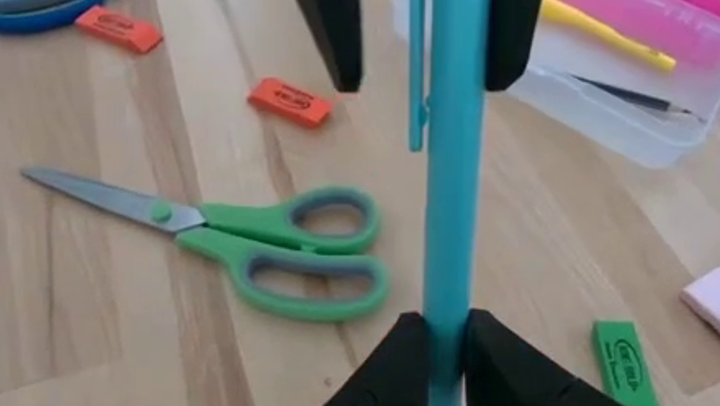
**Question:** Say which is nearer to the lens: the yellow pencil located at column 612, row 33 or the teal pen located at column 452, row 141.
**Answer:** I'd say the teal pen.

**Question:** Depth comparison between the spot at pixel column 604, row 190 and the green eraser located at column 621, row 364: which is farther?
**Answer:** My answer is the spot at pixel column 604, row 190.

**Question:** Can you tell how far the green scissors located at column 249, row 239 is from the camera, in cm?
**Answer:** It's 25.2 centimetres away.

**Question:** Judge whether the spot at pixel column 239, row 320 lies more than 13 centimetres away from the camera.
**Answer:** Yes.

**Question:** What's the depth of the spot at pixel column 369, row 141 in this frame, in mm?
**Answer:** The spot at pixel column 369, row 141 sits about 312 millimetres away.

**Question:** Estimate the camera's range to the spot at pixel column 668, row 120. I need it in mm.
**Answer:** Looks like 339 millimetres.

